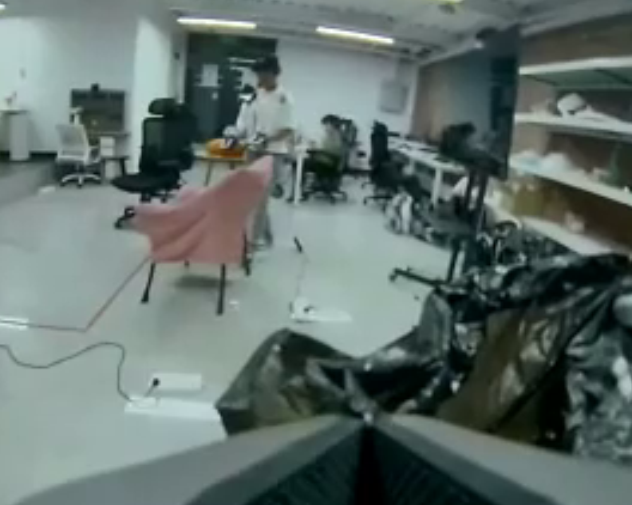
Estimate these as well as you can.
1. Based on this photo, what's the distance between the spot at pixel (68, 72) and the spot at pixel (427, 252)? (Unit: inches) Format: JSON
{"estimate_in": 216.0}
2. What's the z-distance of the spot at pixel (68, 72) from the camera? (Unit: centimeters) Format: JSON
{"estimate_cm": 444.5}
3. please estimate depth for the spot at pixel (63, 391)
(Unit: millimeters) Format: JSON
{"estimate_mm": 1420}
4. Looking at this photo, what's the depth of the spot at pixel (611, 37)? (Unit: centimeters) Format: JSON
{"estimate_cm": 240.9}
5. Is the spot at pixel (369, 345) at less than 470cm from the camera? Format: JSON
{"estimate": true}
